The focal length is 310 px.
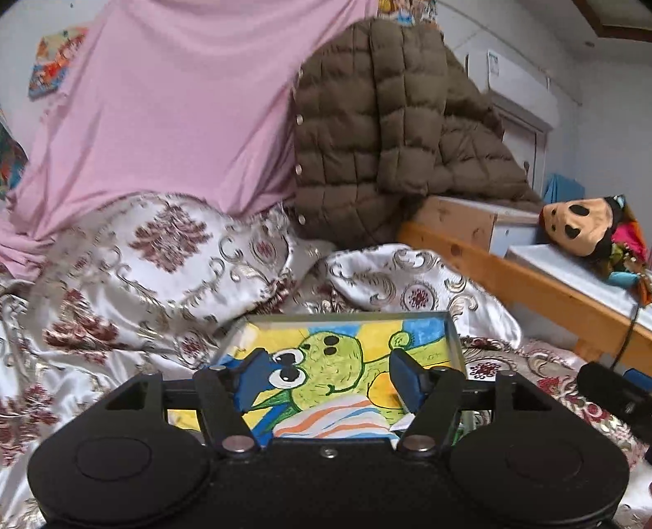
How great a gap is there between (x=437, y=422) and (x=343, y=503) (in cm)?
3.4

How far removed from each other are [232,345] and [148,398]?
0.428 metres

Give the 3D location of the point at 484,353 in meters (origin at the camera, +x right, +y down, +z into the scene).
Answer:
(0.219, 0.121, 0.373)

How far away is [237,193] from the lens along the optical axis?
0.922 meters

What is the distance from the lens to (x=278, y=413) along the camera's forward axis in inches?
14.19

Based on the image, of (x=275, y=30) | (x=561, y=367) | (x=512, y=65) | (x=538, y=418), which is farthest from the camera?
(x=512, y=65)

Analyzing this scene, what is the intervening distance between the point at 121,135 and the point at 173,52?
315 millimetres

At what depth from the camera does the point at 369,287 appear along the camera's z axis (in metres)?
0.608

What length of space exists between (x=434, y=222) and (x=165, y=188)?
727mm

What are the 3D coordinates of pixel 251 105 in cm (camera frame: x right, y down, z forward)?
(-24.3, -52.2, 88.9)

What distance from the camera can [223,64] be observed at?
80.3cm

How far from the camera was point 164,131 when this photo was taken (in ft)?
2.571

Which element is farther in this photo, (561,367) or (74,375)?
(74,375)

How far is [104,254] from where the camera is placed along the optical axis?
1.620 feet

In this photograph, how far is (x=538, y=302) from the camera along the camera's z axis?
392mm

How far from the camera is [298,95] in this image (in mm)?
757

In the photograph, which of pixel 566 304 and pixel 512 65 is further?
pixel 512 65

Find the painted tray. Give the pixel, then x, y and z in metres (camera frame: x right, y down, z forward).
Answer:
(453, 343), at (0.181, 0.110, 0.401)
